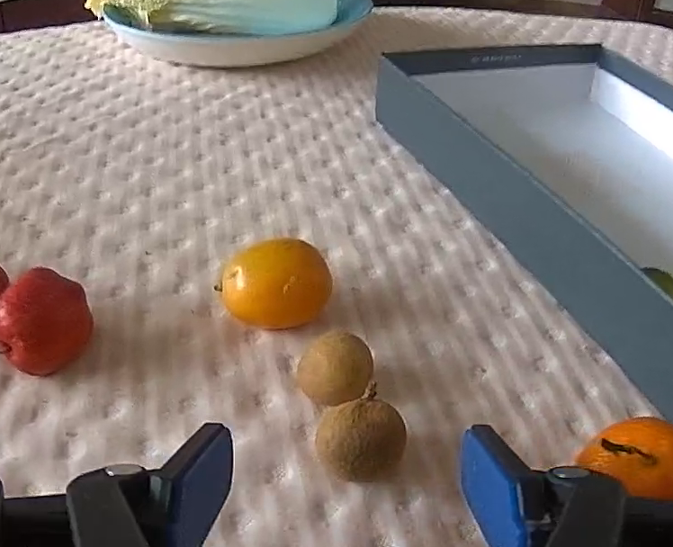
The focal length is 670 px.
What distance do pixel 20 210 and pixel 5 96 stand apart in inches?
5.92

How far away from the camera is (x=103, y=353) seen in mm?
223

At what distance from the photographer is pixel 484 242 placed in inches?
11.49

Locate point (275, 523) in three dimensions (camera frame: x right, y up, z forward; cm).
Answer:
(-1.7, -6.9, 17.7)

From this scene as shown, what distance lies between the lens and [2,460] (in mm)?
183

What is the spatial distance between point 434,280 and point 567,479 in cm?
16.9

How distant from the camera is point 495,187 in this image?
11.06 inches

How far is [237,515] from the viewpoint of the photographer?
7.03 inches

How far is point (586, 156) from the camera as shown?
14.21 inches

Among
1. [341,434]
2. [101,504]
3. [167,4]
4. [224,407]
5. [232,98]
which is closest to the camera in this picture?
[101,504]

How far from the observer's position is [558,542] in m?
0.079

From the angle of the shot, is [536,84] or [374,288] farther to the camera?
[536,84]

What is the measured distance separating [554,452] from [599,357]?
54 mm

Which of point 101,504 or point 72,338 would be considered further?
point 72,338

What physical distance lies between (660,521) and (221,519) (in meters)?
0.125

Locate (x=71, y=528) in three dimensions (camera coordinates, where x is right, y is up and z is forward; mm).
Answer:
(-39, -38, 89)

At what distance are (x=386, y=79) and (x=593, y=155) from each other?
12.7 cm

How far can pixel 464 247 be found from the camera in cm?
28.7

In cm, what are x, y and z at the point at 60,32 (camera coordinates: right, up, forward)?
(-22.5, 19.6, 49.0)

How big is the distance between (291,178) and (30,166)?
13.8 centimetres

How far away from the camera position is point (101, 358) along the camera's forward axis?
0.221 metres

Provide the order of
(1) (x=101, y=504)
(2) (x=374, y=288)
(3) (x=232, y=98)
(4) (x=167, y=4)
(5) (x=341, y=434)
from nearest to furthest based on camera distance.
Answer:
(1) (x=101, y=504), (5) (x=341, y=434), (2) (x=374, y=288), (3) (x=232, y=98), (4) (x=167, y=4)

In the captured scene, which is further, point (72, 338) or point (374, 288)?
point (374, 288)
